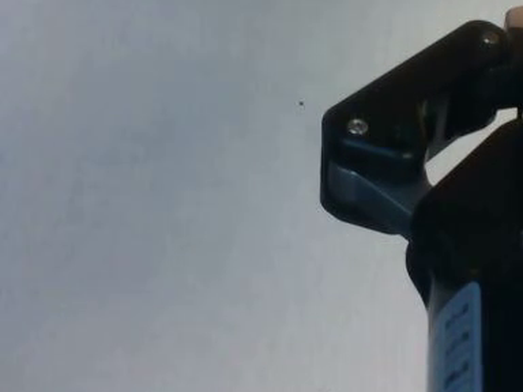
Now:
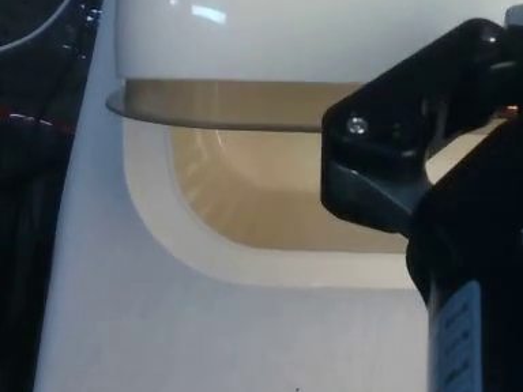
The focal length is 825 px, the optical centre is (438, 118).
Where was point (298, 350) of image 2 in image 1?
[297, 53]
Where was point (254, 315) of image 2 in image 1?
[231, 4]
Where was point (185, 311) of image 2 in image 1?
out of view
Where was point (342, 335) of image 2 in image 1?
[355, 35]
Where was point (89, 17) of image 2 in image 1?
out of view
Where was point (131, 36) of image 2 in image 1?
out of view
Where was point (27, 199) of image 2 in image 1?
out of view
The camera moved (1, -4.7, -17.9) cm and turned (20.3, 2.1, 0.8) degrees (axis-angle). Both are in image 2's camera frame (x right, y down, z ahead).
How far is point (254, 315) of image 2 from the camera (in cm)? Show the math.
In image 1: (231, 4)
Lens distortion: small
Without the rotation = (231, 4) rotated by (-20.3, -2.1, -0.8) degrees = (195, 303)
Shift in x = 195 − 254 = -59 px
Pixels from centre = 195 − 438 = -243 px
Depth = (focal length × move right − pixels from centre × move ahead) ÷ shift = (825 × 1 − (-243) × (-17.9)) ÷ (-59) = (825 − 4349.7) ÷ (-59) = -3524.7 ÷ (-59) = 59.7 cm
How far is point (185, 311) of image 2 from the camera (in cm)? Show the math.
In image 1: out of view, so can't triangulate
Estimated depth ≈ 58.9 cm
